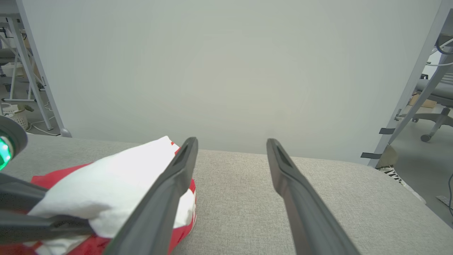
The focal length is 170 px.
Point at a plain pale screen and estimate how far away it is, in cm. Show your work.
Pixel: (226, 70)
Endpoints: (49, 82), (406, 82)
Span in pixels = 406 - 49 = 357 px
Physical span ≈ 117.1 cm
Distance from the camera = focal length × physical span / span in pixels = 170 × 117.1 / 357 = 55.8 cm
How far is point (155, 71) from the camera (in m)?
0.54
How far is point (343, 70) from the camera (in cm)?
46.7
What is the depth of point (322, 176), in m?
0.34
